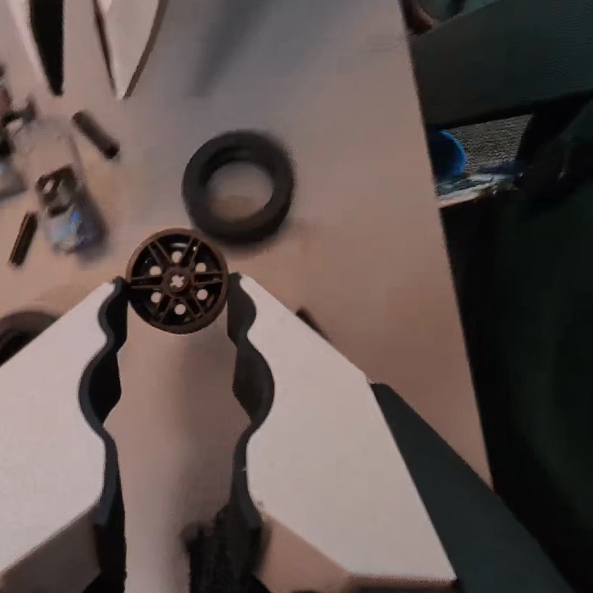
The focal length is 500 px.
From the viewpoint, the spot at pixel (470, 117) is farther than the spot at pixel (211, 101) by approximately 19 cm.
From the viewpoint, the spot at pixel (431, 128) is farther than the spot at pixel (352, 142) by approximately 20 cm.
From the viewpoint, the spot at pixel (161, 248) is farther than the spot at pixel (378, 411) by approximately 5 cm.
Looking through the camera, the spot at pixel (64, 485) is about 7 cm away.
